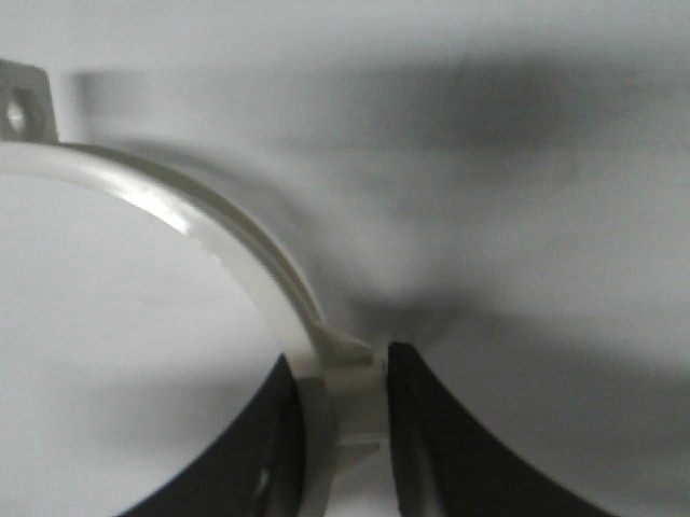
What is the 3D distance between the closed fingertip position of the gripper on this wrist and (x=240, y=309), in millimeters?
38

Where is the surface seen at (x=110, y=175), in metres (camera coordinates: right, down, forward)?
(-0.044, -0.013, 0.101)

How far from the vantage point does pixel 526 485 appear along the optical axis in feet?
0.212

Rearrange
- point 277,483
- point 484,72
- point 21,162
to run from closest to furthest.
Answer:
point 277,483 → point 21,162 → point 484,72

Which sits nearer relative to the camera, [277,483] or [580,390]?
[277,483]

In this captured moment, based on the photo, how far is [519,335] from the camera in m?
0.136

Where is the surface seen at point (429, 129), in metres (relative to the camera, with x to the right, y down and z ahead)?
(0.021, -0.028, 0.128)

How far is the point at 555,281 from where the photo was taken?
0.439ft

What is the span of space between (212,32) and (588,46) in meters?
0.087

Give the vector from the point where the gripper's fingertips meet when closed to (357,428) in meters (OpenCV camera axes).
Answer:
(0.000, 0.002, -0.018)

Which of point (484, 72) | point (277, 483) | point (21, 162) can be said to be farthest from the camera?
point (484, 72)

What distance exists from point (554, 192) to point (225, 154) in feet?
0.265

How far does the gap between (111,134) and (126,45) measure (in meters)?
0.021

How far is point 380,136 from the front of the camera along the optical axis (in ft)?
0.422

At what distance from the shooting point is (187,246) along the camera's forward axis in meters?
0.134

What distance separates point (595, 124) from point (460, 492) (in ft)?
0.321

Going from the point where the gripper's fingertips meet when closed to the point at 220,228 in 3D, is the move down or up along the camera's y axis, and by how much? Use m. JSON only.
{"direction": "up", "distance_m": 0.035}

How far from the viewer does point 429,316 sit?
0.136 m

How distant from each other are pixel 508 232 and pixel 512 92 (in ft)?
0.110

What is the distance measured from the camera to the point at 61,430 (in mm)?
142

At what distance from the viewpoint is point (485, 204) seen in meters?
0.131

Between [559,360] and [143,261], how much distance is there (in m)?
0.109

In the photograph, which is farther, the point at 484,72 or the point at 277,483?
the point at 484,72

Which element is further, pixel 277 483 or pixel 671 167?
pixel 671 167

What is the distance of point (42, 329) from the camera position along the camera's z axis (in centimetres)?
13.8

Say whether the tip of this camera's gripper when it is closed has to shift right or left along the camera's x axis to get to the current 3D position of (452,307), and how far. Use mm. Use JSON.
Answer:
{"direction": "right", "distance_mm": 25}

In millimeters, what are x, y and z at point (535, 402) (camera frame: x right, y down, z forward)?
(50, 41, 139)
